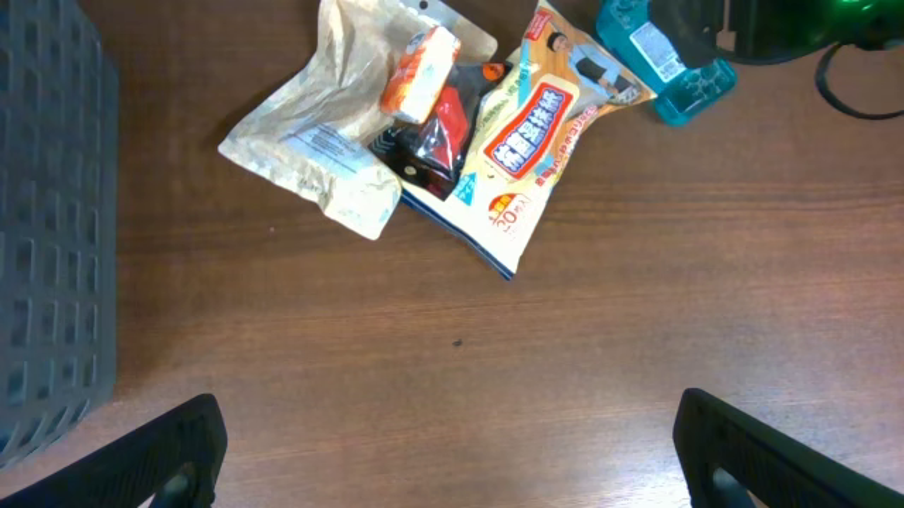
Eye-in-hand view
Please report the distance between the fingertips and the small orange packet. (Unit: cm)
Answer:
31.4
